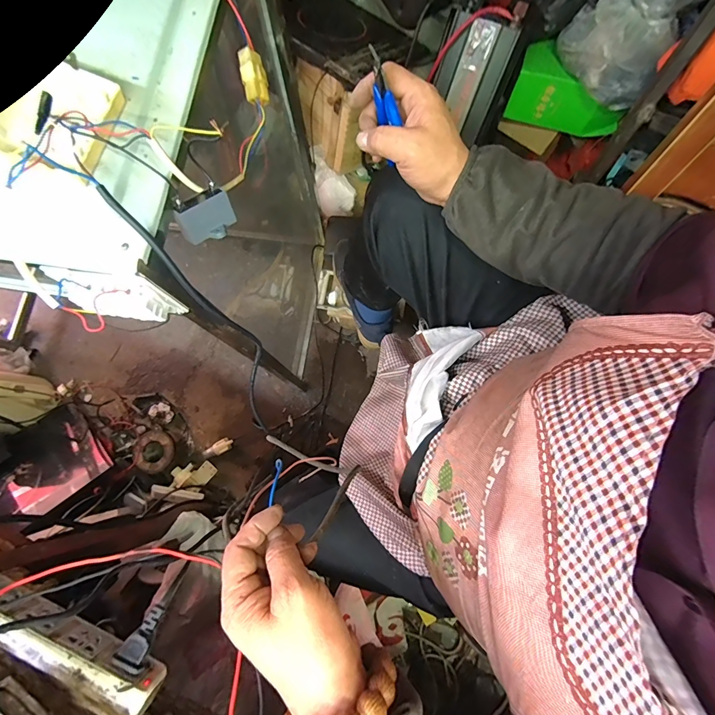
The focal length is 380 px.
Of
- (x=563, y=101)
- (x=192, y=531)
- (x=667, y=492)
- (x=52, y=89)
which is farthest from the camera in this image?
(x=563, y=101)

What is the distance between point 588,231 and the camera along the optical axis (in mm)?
372

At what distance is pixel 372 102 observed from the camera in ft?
1.25

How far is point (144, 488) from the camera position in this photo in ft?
3.33

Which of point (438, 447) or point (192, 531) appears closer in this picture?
point (438, 447)

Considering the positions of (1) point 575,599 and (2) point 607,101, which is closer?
(1) point 575,599

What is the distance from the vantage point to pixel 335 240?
1004mm

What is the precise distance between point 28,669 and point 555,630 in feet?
1.30

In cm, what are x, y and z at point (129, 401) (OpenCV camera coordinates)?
(-67.1, 13.0, 111.6)

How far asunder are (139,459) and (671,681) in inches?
44.81

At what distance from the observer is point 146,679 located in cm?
31.8

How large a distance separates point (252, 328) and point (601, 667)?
44.56 inches

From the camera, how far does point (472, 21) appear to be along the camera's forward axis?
831mm

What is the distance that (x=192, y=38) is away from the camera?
0.34 metres

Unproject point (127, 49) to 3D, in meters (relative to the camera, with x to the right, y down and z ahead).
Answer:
(-0.192, -0.258, 0.317)

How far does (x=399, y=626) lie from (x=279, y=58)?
1.20 m

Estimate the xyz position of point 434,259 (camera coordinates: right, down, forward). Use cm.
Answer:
(9.6, -12.2, 47.0)

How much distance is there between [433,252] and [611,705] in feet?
1.35

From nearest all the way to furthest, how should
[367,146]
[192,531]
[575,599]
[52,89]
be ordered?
[575,599], [52,89], [367,146], [192,531]

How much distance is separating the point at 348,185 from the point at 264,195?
35.0 cm

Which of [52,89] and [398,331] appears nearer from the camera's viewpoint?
[52,89]

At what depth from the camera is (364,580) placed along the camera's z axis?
55.1 cm

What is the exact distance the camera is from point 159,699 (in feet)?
1.35
